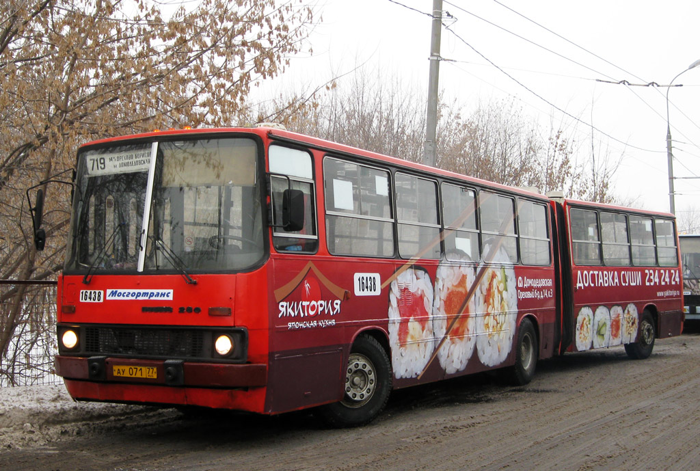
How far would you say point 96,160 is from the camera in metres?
7.56

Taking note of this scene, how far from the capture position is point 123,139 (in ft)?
24.2

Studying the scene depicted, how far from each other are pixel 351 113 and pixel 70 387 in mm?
21402

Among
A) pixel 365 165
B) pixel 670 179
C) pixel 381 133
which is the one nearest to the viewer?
pixel 365 165

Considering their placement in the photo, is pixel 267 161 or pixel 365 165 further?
pixel 365 165

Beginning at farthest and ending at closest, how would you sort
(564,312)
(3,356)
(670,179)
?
(670,179), (564,312), (3,356)

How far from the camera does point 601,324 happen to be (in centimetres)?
1383

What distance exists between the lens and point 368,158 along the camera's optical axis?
8.41m

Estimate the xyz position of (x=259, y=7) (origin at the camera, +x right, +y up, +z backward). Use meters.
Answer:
(-1.41, 3.53, -11.93)

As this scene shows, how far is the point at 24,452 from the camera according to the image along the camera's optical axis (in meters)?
6.54

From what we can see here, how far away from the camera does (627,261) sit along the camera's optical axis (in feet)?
48.7

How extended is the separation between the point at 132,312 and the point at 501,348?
5.82 metres

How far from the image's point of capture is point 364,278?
26.4 ft

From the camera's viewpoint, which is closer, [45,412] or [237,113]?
[45,412]

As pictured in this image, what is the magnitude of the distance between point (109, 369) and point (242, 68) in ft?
20.6

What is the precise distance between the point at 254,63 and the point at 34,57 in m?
3.16

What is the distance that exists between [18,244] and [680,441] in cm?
1025

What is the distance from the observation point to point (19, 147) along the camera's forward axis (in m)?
11.6

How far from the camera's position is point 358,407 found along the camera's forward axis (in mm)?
7934

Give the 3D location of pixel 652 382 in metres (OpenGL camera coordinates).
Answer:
(4.54, -2.20, -11.53)

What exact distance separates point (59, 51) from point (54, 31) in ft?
1.94

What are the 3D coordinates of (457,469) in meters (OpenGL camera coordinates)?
(0.85, -1.86, -6.11)
